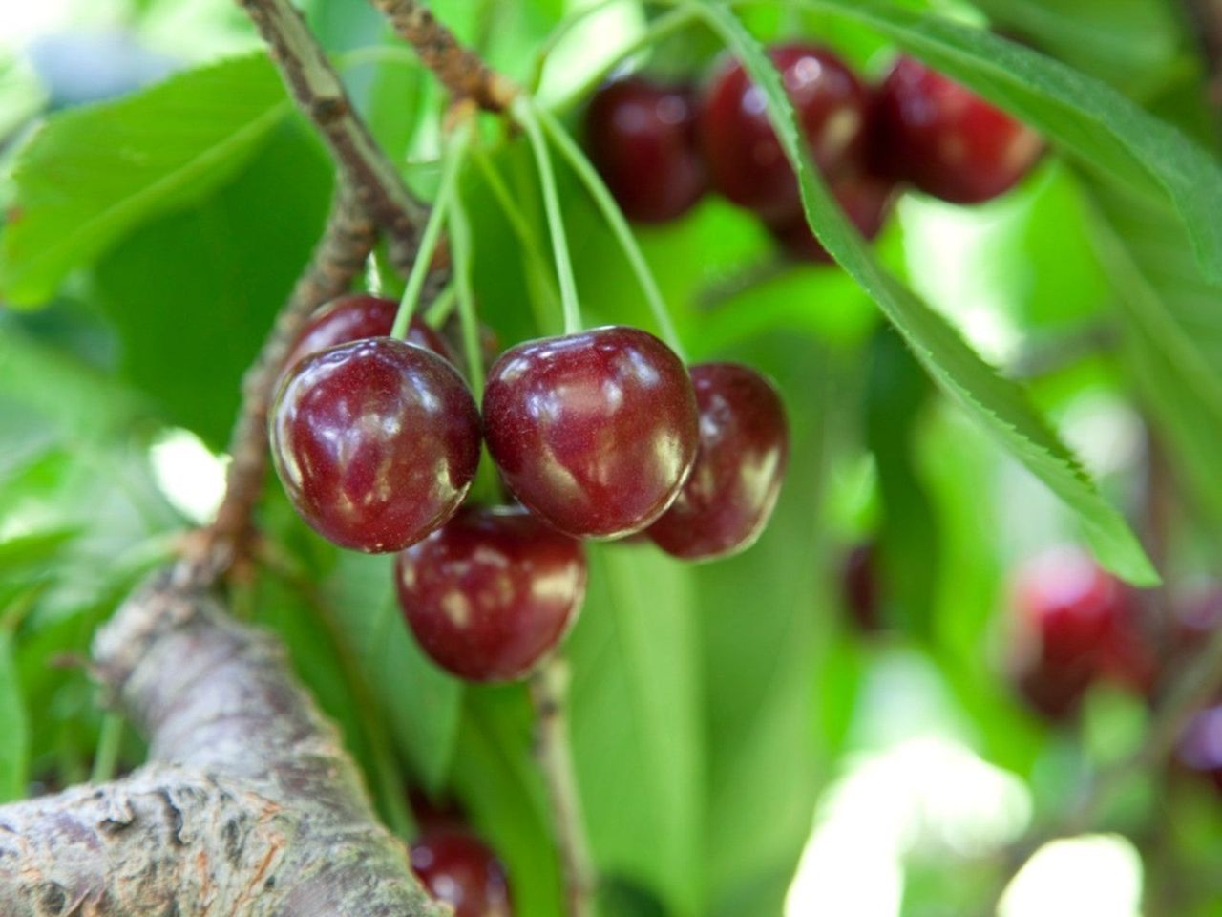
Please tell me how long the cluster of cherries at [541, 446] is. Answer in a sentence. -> Measured along its longest side, the cluster of cherries at [541, 446] is about 5.3 cm.
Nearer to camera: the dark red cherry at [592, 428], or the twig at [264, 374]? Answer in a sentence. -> Looking at the dark red cherry at [592, 428] and the twig at [264, 374], what sits nearer the lens is the dark red cherry.
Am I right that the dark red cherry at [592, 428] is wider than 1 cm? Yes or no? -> yes
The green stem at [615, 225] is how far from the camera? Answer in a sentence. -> The picture puts the green stem at [615, 225] at a depth of 25.8 cm.
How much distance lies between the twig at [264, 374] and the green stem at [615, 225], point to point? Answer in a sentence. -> A string stretched from the twig at [264, 374] to the green stem at [615, 225] would measure 4.7 cm.
